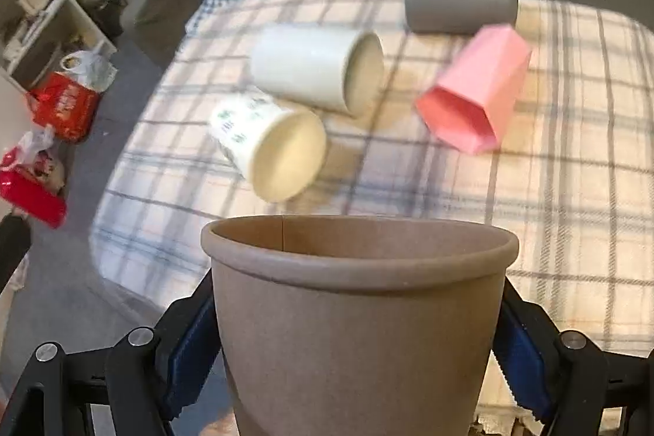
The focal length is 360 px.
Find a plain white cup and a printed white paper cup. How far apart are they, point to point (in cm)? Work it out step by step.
Plain white cup: pixel (317, 68), depth ≈ 26.1 cm
Printed white paper cup: pixel (270, 144), depth ≈ 24.2 cm
Gap across the image ≈ 6.5 cm
Depth gap = 26.1 − 24.2 = 1.9 cm
Straight-line distance = √(gap across the image² + depth gap²) = √(6.5² + 1.9²) = 6.8 cm
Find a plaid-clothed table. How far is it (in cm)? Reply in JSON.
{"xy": [592, 185], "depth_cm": 23.5}
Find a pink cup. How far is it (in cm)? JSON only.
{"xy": [475, 91], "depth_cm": 22.3}
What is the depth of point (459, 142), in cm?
27.3
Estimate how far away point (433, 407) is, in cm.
6.9
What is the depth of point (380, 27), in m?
0.356
